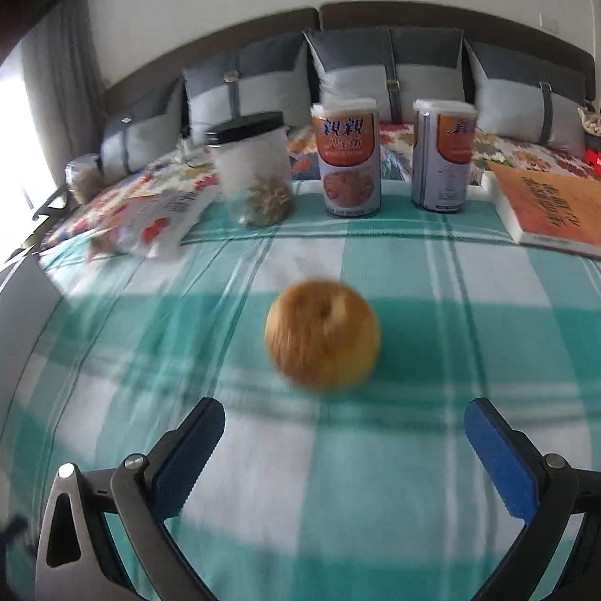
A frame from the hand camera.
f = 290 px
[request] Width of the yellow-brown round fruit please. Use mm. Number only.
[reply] 62
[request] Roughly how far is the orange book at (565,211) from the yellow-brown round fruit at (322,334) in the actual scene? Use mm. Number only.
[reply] 316
